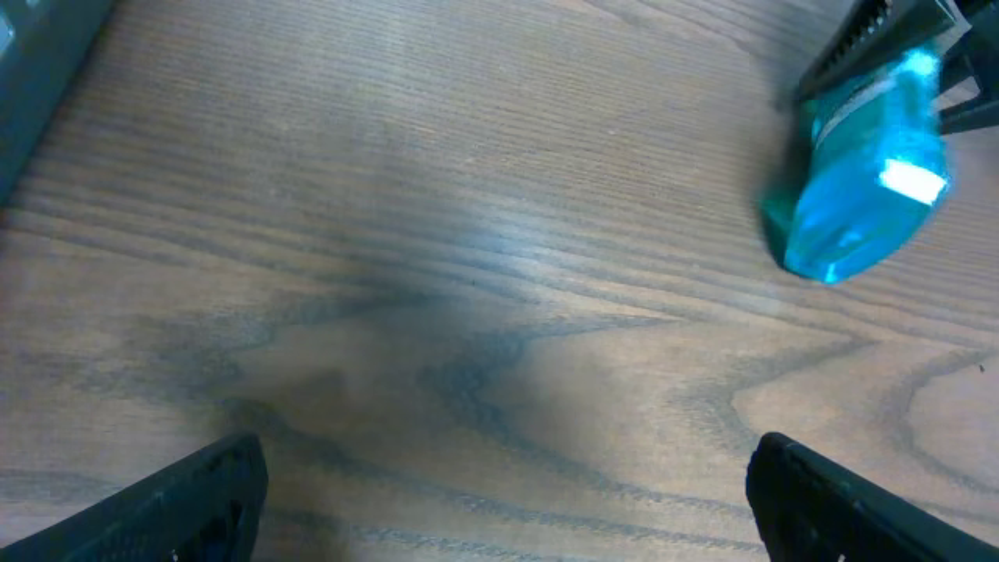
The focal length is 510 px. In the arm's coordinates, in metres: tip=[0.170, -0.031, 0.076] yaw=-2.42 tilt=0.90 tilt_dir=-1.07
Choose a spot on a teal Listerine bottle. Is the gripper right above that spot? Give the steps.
Teal Listerine bottle: at (879, 180)
Spot straight below the gripper: (429, 480)
Gap right in the picture ≈ 0.163 m
Gap up in the picture ≈ 0.112 m
Picture right, in the arm's axes = (cos(yaw), sin(yaw)) = (cos(-2.42), sin(-2.42)) = (-0.751, -0.661)
Picture up, in the arm's axes = (-sin(yaw), cos(yaw)) = (0.661, -0.751)
Move = gap right × picture right + gap up × picture up = 0.163 × (-0.751, -0.661) + 0.112 × (0.661, -0.751) = (-0.048, -0.192) m
New position = tip + move = (0.170, -0.031) + (-0.048, -0.192) = (0.122, -0.223) m
Length of the move = √((-0.048)² + (-0.192)²) = 0.198 m
Lined up (within 0.02 m)? 0.198 ≥ 0.02, so no
